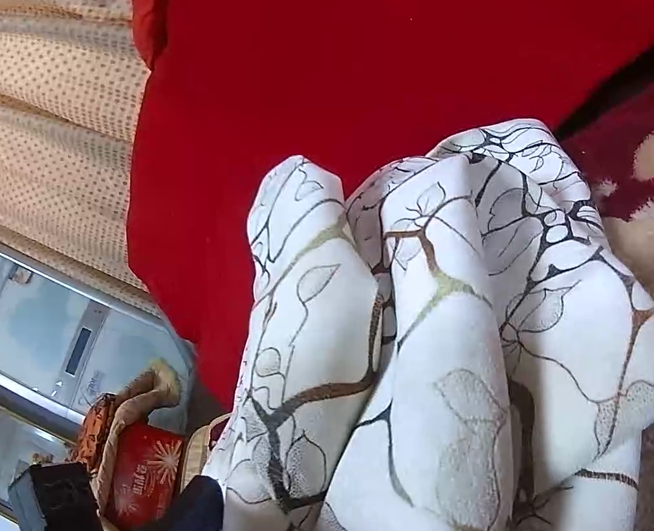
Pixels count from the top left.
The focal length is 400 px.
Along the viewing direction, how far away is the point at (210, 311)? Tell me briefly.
The depth is 78.2 cm.
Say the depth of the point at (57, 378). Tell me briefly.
The camera is 122.8 cm from the point at (57, 378).
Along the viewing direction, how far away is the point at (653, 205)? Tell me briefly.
It's roughly 13.1 cm from the lens.
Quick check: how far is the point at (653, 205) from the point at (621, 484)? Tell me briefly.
Straight line: 13.1 cm.
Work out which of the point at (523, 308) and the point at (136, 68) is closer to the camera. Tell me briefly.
Looks like the point at (523, 308).
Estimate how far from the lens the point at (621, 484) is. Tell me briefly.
It's 5.9 cm away.
